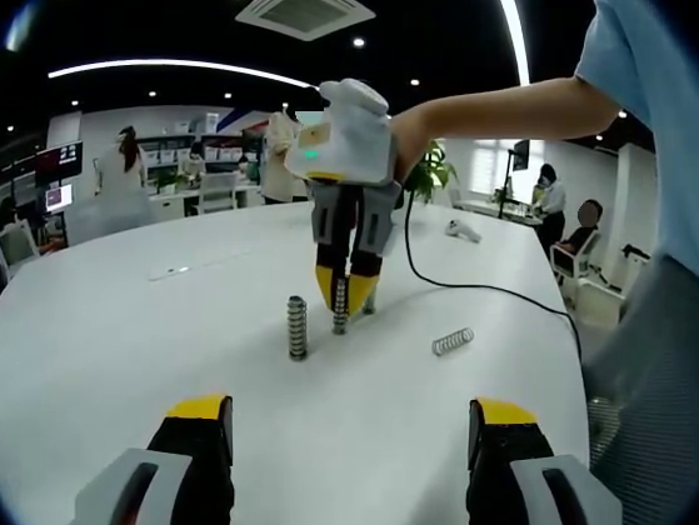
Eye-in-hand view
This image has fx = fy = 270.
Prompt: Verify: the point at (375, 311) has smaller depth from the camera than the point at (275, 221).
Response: yes

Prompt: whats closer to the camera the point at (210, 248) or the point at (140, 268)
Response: the point at (140, 268)

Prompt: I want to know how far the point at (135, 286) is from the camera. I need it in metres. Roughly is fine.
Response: 0.32 m

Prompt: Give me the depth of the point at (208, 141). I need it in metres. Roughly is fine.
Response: 4.46 m

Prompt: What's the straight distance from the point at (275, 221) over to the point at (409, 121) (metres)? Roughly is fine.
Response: 0.68 m

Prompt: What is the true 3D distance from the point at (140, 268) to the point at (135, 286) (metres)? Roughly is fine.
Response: 0.10 m

